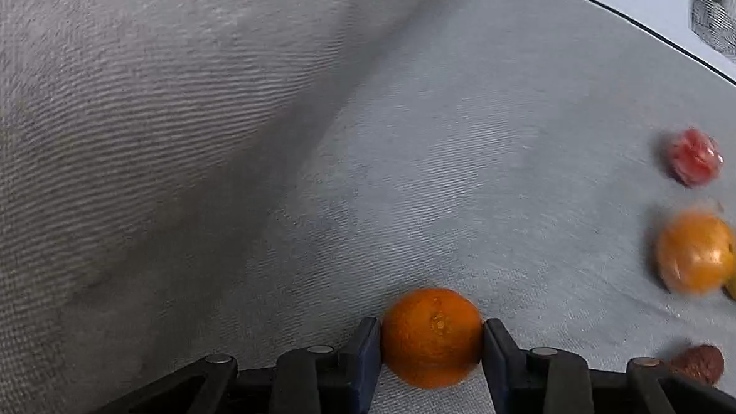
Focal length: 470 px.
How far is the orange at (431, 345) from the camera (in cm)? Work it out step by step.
True size ≈ 3.3 cm
Edge pixels: (431, 288), (431, 387)
Size in the image = 387 - 288 = 99 px
Distance = focal length · true size / size in the image = 470 · 3.3 / 99 = 15.7 cm
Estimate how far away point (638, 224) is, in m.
0.216
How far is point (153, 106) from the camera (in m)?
0.076
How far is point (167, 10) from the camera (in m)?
0.074
